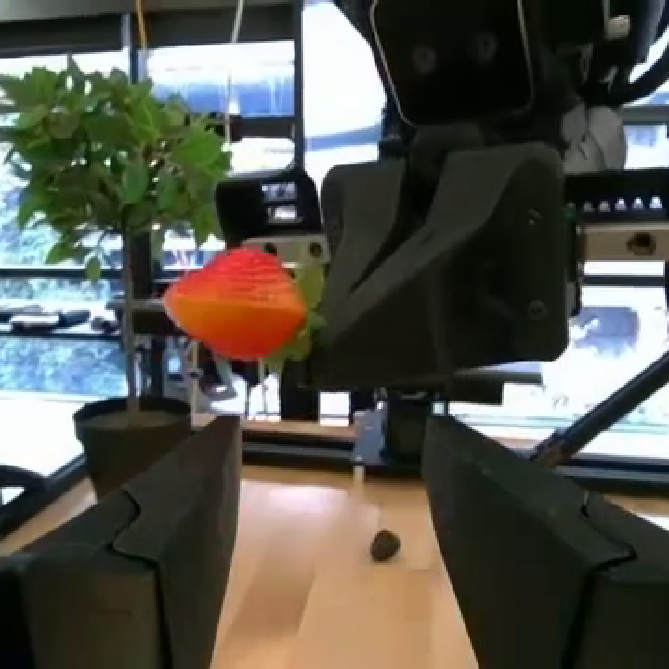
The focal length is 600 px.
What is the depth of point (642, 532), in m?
0.065
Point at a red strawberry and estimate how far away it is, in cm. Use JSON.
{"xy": [233, 303], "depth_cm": 10.8}
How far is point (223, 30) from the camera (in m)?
3.246
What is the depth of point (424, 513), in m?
0.611
